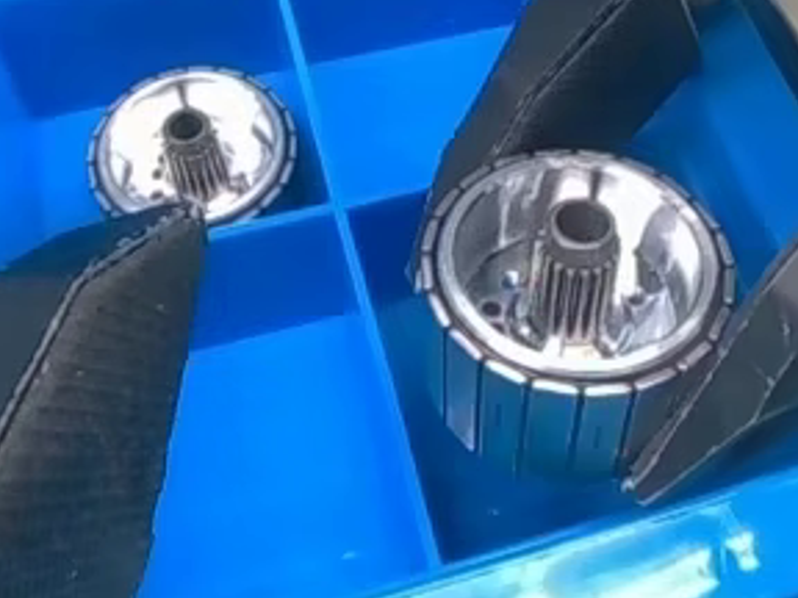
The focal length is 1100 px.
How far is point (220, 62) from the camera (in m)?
0.211
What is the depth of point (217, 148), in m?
0.181
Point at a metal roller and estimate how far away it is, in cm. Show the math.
Position in the image: (574, 278)
Edge pixels: (460, 438), (649, 172)
Apparent size = √((649 − 460)² + (438 − 172)²) = 326 px
Actual size ≈ 4.2 cm
Depth = focal length × actual size ÷ apparent size = 1100 × 4.2 ÷ 326 = 14.2 cm
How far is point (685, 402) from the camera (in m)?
0.124
